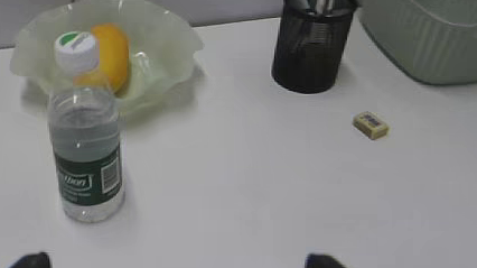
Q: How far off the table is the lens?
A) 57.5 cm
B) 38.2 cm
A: B) 38.2 cm
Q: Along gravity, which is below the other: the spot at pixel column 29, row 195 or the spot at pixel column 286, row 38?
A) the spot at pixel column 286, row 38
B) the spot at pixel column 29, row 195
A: B) the spot at pixel column 29, row 195
